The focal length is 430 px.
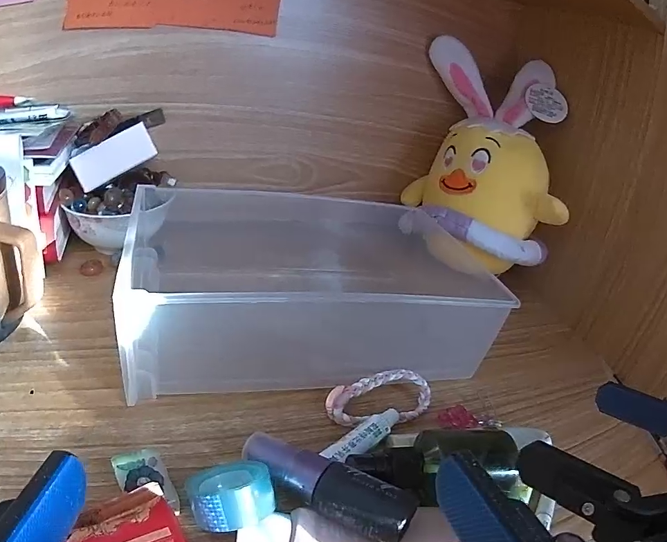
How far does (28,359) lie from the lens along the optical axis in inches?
8.74

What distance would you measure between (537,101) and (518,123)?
41 millimetres

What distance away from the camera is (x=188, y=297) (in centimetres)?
19.8

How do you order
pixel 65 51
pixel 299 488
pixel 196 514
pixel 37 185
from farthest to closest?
pixel 65 51
pixel 37 185
pixel 299 488
pixel 196 514

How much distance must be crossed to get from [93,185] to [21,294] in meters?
0.13

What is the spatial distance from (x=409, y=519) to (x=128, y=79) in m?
0.42

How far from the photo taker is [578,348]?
0.40 metres

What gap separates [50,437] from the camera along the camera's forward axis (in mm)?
180

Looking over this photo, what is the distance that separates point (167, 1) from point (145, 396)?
0.36m

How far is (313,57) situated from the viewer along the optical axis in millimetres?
415

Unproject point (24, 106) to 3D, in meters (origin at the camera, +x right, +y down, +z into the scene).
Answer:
(-0.277, -0.170, 0.301)

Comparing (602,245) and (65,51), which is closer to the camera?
(65,51)

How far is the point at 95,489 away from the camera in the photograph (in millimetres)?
163

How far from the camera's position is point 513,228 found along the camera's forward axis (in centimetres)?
41.1

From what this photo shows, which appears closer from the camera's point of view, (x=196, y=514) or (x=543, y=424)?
(x=196, y=514)

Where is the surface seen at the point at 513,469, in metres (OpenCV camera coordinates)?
(0.098, 0.098, 0.191)

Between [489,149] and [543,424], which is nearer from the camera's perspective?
[543,424]

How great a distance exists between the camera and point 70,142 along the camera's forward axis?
1.046 feet

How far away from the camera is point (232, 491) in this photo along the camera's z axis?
153mm

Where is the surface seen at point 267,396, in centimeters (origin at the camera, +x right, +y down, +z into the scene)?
(-4.0, 7.6, 25.0)

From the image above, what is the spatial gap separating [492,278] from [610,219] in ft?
0.70

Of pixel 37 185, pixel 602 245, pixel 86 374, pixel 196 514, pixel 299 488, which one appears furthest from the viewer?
pixel 602 245

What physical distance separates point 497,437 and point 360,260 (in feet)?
0.77
